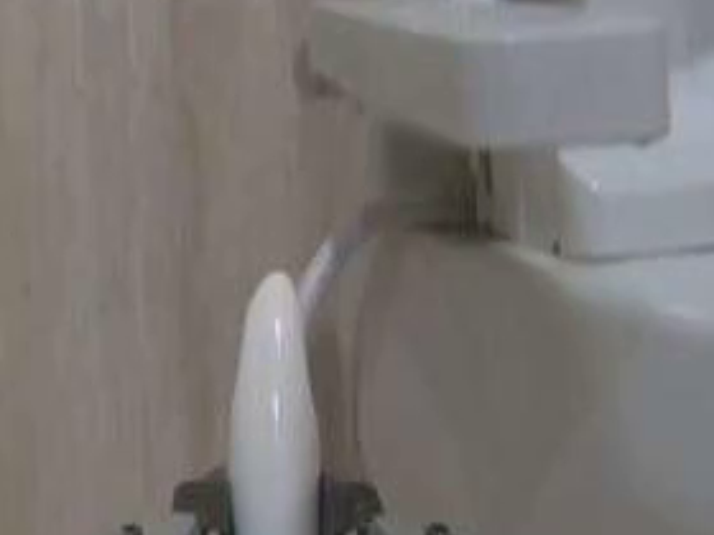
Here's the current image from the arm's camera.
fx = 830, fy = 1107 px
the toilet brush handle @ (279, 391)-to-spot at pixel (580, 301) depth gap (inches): 5.4
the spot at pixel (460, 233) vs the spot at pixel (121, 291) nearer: spot at pixel (460, 233)
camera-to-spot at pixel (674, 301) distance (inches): 11.7
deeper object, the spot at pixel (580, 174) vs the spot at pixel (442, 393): spot at pixel (442, 393)
